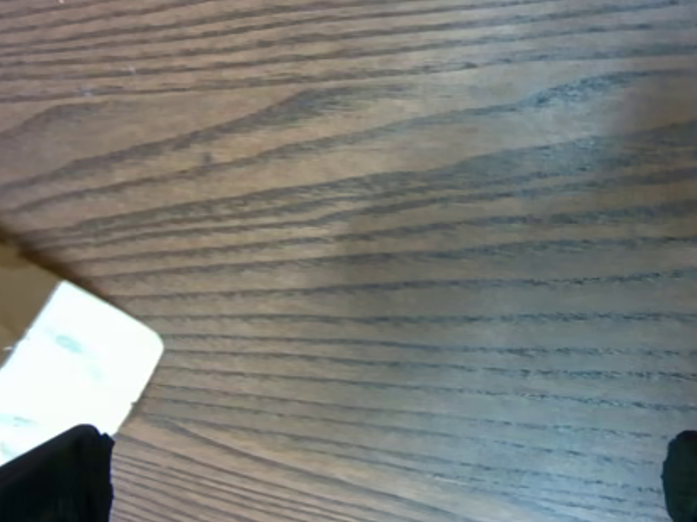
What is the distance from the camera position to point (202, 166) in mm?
177

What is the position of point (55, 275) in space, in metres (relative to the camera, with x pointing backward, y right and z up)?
(-0.225, -0.113, -0.006)

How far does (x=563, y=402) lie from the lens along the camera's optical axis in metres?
0.144

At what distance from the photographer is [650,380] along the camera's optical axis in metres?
0.132

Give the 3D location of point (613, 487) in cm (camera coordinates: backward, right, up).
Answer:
(-14.5, 7.3, -6.2)

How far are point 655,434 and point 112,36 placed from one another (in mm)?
196

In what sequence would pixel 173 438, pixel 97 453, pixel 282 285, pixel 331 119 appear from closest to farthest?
pixel 97 453 < pixel 331 119 < pixel 282 285 < pixel 173 438

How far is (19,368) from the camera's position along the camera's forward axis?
23.2cm

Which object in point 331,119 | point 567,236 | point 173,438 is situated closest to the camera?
point 567,236

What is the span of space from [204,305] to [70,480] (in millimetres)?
109

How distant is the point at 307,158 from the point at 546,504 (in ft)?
0.400

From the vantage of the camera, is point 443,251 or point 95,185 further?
point 95,185

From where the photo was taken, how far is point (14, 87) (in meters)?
0.204

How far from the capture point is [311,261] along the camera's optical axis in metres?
0.168

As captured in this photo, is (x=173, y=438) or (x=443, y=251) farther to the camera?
(x=173, y=438)

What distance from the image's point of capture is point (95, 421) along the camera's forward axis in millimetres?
235

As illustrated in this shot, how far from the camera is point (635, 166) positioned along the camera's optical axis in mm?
120

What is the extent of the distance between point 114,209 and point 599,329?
163mm

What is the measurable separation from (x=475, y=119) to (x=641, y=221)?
0.153 feet

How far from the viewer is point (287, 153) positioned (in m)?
0.161

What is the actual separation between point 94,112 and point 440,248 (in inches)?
4.95

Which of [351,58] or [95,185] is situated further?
[95,185]

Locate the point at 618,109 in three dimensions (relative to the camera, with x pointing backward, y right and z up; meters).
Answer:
(-0.118, 0.061, 0.034)
